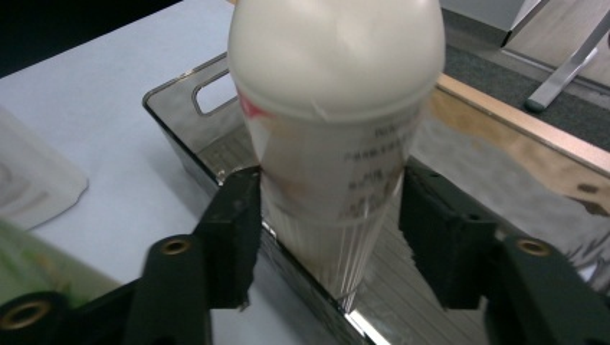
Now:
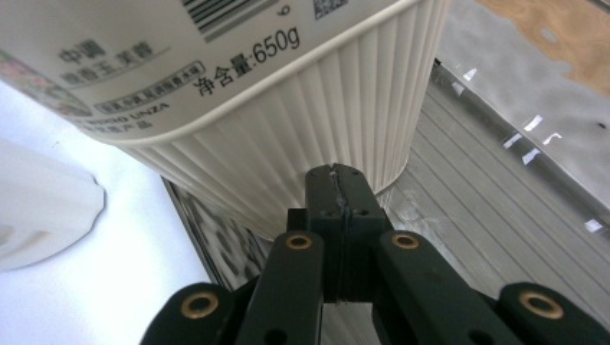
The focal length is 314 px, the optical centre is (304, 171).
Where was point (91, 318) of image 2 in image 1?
[79, 257]
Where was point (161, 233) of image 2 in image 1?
[135, 197]
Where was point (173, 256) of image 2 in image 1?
[145, 209]
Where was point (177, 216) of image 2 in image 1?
[147, 185]
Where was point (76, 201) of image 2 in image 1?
[71, 177]
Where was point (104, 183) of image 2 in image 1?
[86, 173]
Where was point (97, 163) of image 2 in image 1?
[78, 161]
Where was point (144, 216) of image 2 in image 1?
[121, 189]
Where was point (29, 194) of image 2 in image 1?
[45, 161]
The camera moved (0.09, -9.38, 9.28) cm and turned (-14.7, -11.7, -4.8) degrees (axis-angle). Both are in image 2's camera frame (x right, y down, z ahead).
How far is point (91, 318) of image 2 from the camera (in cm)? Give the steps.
In image 1: (79, 257)
Lens distortion: small
Corrected for the turn = (79, 257) rotated by (14.7, 11.7, 4.8) degrees = (167, 156)
Parallax in y = 156 - 318 = -162 px
Pixels from centre = 156 - 171 = -15 px
Depth = (focal length * move down - pixels from centre * move ahead) / parallax = (314 * (-9.38) - (-15) * 9.28) / (-162) = (-2945.32 - (-139.2)) / (-162) = -2806.12 / (-162) = 17.3 cm
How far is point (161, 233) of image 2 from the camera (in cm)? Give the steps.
In image 1: (135, 197)
Lens distortion: small
Corrected for the turn = (135, 197) rotated by (14.7, 11.7, 4.8) degrees = (210, 106)
Parallax in y = 106 - 233 = -127 px
Pixels from centre = 106 - 171 = -65 px
Depth = (focal length * move down - pixels from centre * move ahead) / parallax = (314 * (-9.38) - (-65) * 9.28) / (-127) = (-2945.32 - (-603.2)) / (-127) = -2342.12 / (-127) = 18.4 cm
